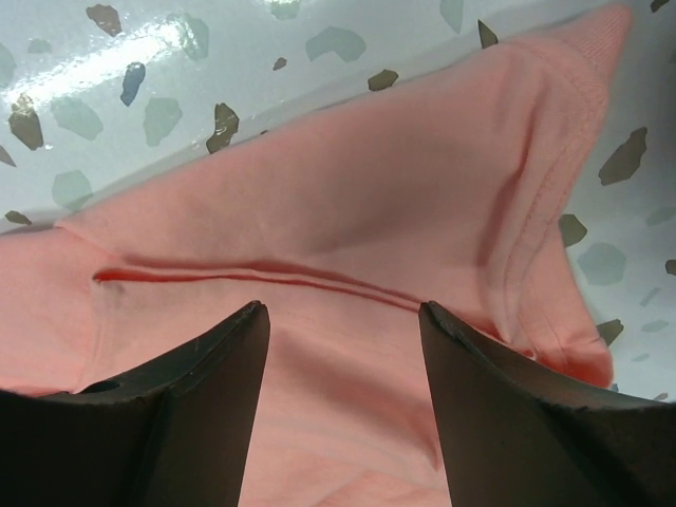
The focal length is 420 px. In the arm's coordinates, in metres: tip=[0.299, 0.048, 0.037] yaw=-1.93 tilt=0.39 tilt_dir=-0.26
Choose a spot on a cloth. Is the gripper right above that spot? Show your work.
Cloth: at (414, 192)
Going straight down, the gripper lands at: (346, 269)
Gap right in the picture: about 0.026 m
Gap up in the picture: about 0.035 m
Picture right, in the arm's axes = (cos(yaw), sin(yaw)) = (cos(-1.93), sin(-1.93)) = (-0.352, -0.936)
Picture up, in the arm's axes = (-sin(yaw), cos(yaw)) = (0.936, -0.352)
Move = gap right * picture right + gap up * picture up = 0.026 * (-0.352, -0.936) + 0.035 * (0.936, -0.352) = (0.024, -0.037) m
Goal = tip + move = (0.299, 0.048) + (0.024, -0.037) = (0.323, 0.011) m
Length of the move = sqrt(0.024^2 + (-0.037)^2) = 0.044 m
Lined up (within 0.02 m)? 0.044 >= 0.02, so no
